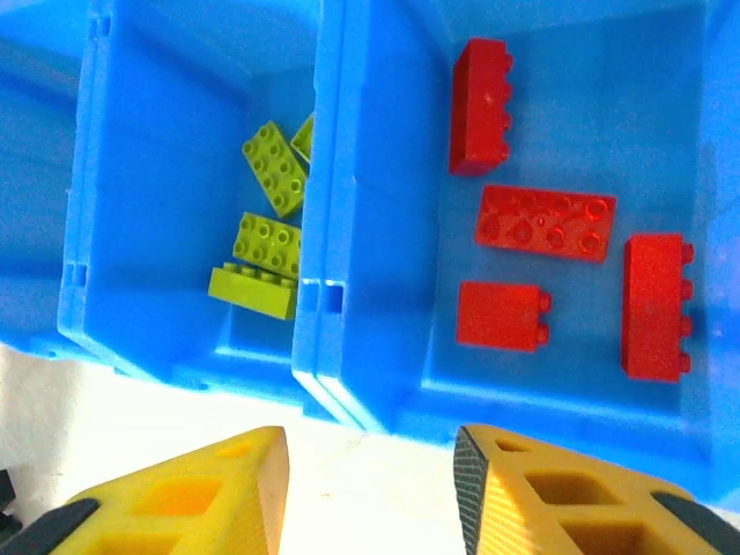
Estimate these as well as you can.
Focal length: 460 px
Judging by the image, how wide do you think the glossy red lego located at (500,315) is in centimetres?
3.8 cm
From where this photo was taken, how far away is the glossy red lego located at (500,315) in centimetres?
22.1 cm
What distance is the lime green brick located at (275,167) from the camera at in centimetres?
30.9 cm
